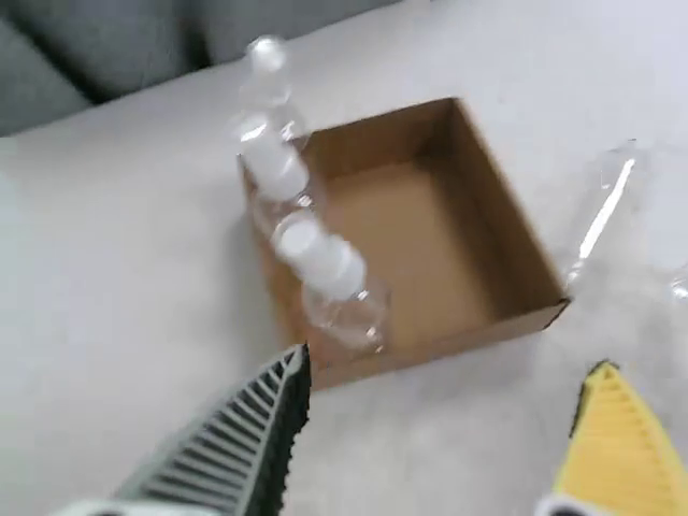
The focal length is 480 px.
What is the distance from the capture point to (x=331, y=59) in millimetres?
417

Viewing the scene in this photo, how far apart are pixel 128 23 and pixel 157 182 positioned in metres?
0.13

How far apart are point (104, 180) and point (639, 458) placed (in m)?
0.39

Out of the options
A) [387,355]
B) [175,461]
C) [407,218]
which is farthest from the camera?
[407,218]

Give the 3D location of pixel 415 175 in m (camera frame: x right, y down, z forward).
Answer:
(0.051, -0.061, 0.355)

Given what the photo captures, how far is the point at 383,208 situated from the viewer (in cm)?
34.4

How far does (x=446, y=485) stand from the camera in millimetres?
267

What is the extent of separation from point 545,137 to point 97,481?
37.4cm

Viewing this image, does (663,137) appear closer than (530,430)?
No

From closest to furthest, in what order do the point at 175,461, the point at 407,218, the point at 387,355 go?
1. the point at 175,461
2. the point at 387,355
3. the point at 407,218

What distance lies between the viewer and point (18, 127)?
1.319 ft

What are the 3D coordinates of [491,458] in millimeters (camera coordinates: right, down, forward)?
(82, 112, 272)

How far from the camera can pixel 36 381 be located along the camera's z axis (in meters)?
0.31

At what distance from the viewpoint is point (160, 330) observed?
318 millimetres

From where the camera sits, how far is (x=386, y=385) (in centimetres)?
29.3

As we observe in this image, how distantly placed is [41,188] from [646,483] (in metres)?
0.42

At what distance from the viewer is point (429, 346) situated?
0.27m

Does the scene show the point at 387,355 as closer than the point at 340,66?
Yes

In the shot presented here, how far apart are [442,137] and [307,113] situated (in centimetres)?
11.4

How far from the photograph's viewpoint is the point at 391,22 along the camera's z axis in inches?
16.99

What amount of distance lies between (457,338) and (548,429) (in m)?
0.08

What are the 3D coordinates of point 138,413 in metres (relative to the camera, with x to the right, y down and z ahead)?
(-0.126, 0.094, 0.295)
